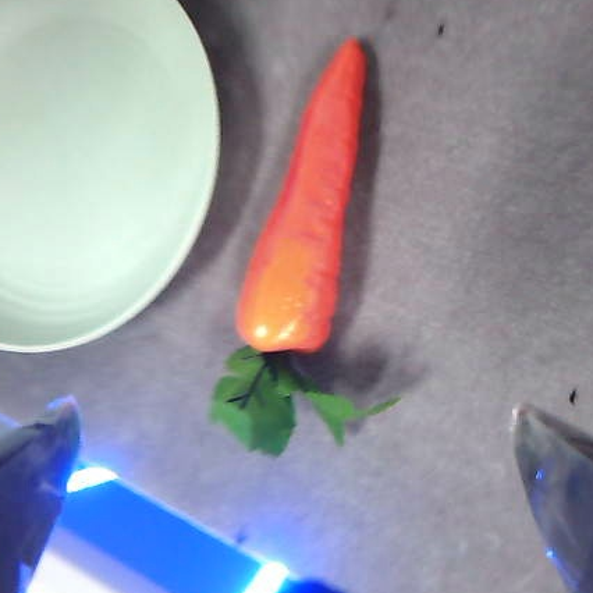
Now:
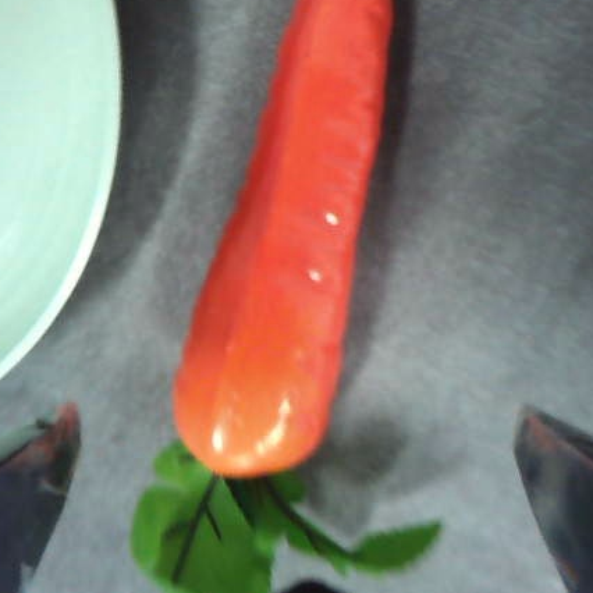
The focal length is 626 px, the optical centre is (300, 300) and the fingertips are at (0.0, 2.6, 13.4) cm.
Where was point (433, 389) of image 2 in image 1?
[404, 322]
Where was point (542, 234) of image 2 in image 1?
[464, 217]
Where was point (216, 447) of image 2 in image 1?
[258, 336]
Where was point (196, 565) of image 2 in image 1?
[246, 417]
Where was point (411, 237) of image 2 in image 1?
[385, 225]
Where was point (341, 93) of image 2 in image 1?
[330, 136]
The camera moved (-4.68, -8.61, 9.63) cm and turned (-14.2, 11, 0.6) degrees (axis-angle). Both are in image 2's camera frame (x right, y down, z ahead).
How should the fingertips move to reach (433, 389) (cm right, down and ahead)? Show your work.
Same point in image 1: (404, 322)
Lens distortion: small
With the camera's turn undone = (404, 322) rotated by (14.2, -11, -0.6) degrees = (283, 165)
Disparity in y = 165 − 389 = -224 px
Pixels from centre = 165 − 300 = -135 px
Depth = (focal length × move down − pixels from centre × move ahead) ÷ disparity = (626 × (-8.61) − (-135) × 9.63) ÷ (-224) = (-5389.86 − (-1300.05)) ÷ (-224) = -4089.81 ÷ (-224) = 18.3 cm
Right of the camera = (x − centre x) × depth ÷ focal length = (433 − 300) × 18.3 ÷ 626 = 3.9 cm
Down from the camera = (y − centre y) × depth ÷ focal length = (389 − 300) × 18.3 ÷ 626 = 2.6 cm
From the fingertips = (right, down, depth) − fingertips = (3.9, 2.6, 18.3) − (0.0, 2.6, 13.4) = (3.9, 0.0, 4.9) cm
Is that point where the fingertips would close? no
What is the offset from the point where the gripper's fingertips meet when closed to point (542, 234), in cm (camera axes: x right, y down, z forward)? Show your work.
Same point in image 1: (464, 217)
Lens distortion: small
With the camera's turn undone = (464, 217) rotated by (14.2, -11, -0.6) degrees = (344, 54)
Disparity in x = 344 − 542 = -198 px
Pixels from centre = 344 − 300 = 44 px
Depth = (focal length × move right − pixels from centre × move ahead) ÷ disparity = (626 × (-4.68) − 44 × 9.63) ÷ (-198) = (-2929.68 − 423.72) ÷ (-198) = -3353.4 ÷ (-198) = 16.9 cm
Right of the camera = (x − centre x) × depth ÷ focal length = (542 − 300) × 16.9 ÷ 626 = 6.5 cm
Down from the camera = (y − centre y) × depth ÷ focal length = (234 − 300) × 16.9 ÷ 626 = -1.8 cm
From the fingertips = (right, down, depth) − fingertips = (6.5, -1.8, 16.9) − (0.0, 2.6, 13.4) = (6.5, -4.4, 3.5) cm
Is that point where the fingertips would close? no
